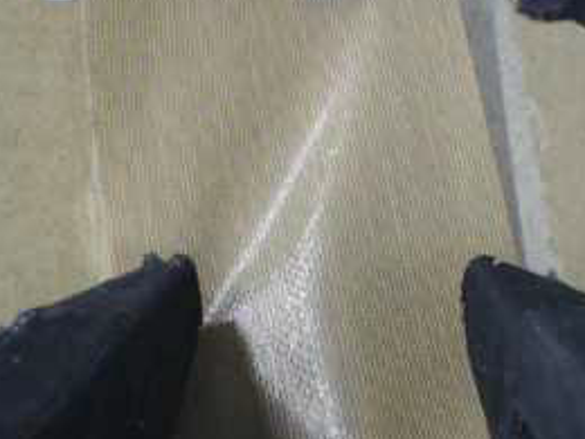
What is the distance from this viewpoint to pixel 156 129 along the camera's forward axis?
184mm

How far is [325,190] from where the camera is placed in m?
0.175

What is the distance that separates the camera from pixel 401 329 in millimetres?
173

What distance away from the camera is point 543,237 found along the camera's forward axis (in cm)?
18.0

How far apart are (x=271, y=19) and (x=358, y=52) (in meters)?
0.013

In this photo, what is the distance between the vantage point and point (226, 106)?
0.183m

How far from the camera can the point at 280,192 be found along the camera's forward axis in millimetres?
177

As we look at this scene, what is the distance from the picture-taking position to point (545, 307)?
0.135 m

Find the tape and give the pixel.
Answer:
(291, 224)

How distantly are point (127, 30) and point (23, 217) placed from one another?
2.9cm

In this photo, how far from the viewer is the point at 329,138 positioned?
0.179m

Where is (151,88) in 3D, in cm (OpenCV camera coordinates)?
(-1.8, -1.7, 18.7)

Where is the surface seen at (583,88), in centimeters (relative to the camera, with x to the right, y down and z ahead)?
(3.8, -1.7, 19.2)

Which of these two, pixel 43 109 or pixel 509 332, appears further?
pixel 43 109

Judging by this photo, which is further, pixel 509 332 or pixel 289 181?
pixel 289 181

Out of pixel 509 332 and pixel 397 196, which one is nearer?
pixel 509 332

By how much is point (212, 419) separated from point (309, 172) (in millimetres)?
32
